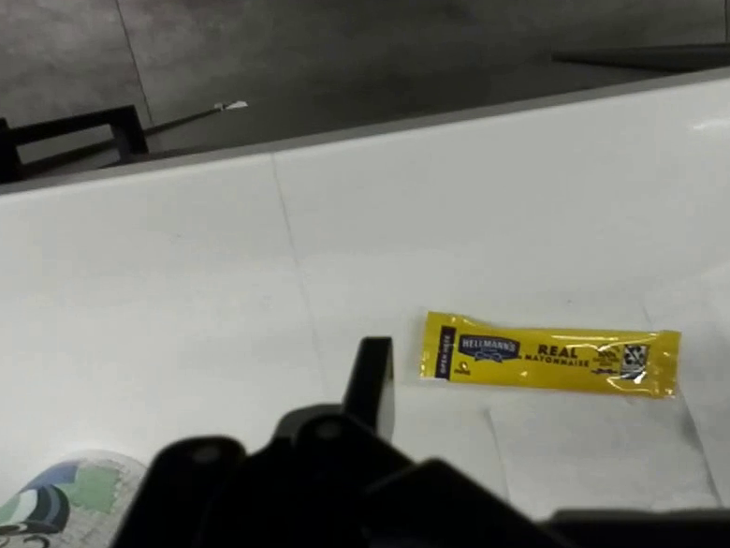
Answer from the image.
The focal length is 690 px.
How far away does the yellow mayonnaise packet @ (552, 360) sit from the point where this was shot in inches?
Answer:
roughly 11in
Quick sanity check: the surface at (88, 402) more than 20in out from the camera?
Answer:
no
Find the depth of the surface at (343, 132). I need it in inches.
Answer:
roughly 11in
